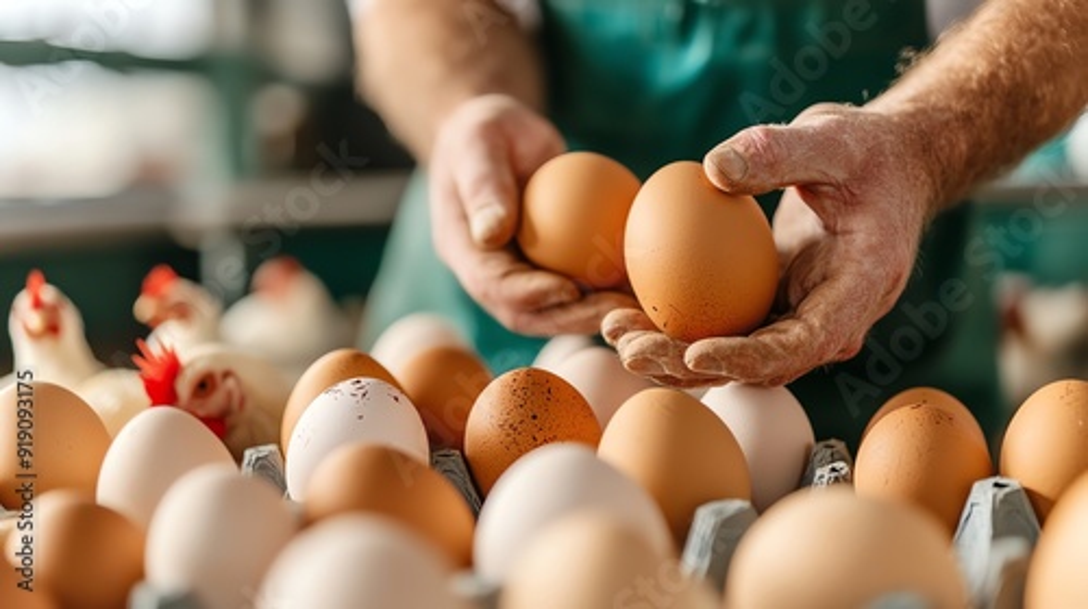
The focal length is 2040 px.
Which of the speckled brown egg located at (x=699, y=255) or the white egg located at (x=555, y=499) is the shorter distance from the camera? In this photo, of the speckled brown egg located at (x=699, y=255) and the white egg located at (x=555, y=499), the one closer to the camera is the white egg.
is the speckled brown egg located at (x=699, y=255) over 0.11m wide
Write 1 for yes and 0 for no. 0
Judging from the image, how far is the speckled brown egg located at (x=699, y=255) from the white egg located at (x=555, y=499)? Measured point to point, the speckled brown egg located at (x=699, y=255) and the white egg located at (x=555, y=499) are 12.9cm apart.
